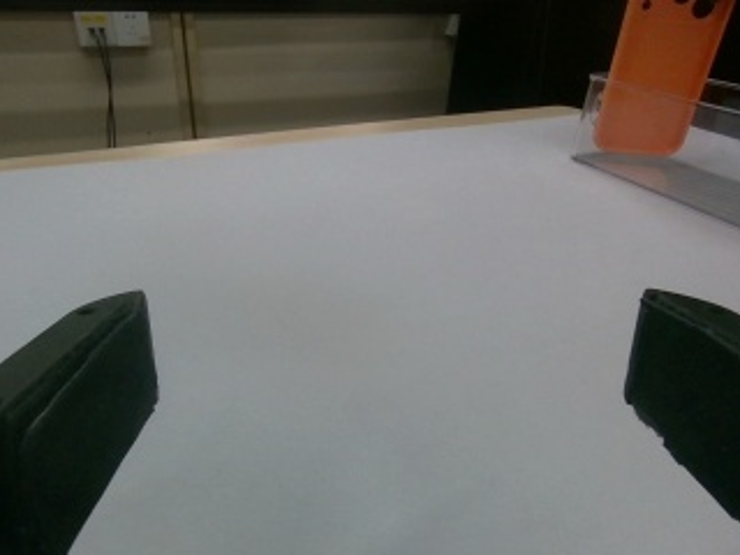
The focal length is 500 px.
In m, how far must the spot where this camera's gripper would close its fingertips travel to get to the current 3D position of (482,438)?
0.103

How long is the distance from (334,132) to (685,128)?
328mm

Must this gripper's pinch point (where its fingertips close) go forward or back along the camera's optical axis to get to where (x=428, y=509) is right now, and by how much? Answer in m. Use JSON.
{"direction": "forward", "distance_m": 0.052}

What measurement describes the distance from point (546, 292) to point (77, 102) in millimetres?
1369

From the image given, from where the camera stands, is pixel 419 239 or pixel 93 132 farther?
pixel 93 132

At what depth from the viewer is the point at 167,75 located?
134.7 centimetres

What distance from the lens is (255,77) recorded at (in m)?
1.482

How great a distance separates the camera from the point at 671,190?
0.406 metres

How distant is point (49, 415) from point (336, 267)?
8.90 inches

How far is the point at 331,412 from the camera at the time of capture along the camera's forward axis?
0.196 m

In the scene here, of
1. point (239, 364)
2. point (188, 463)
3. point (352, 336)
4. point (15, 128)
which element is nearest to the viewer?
point (188, 463)

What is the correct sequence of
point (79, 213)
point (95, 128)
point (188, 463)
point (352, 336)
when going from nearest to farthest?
point (188, 463) → point (352, 336) → point (79, 213) → point (95, 128)

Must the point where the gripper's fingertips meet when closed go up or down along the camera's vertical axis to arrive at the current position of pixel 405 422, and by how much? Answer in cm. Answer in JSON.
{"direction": "down", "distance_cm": 4.9}

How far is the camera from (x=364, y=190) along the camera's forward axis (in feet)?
1.222

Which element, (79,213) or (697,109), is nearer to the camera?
(79,213)

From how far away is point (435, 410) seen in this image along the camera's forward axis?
7.95 inches

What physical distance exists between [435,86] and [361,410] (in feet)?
6.056

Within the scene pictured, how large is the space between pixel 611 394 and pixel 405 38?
1683 millimetres

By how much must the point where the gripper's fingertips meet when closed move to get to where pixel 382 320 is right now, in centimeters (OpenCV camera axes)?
(0.3, 1.3, 13.2)

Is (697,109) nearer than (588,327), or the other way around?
(588,327)

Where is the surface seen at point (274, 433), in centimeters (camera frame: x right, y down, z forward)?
(-3.6, 5.8, 18.5)

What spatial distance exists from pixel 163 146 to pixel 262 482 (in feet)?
1.349

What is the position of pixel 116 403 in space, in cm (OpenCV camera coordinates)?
(-4.0, 2.0, 7.6)

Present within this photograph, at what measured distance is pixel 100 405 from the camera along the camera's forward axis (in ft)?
0.234

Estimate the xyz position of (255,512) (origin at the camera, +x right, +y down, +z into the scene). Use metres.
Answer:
(-0.037, 0.076, 0.159)

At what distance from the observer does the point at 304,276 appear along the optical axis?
27.2 centimetres

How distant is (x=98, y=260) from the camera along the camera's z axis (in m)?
0.269
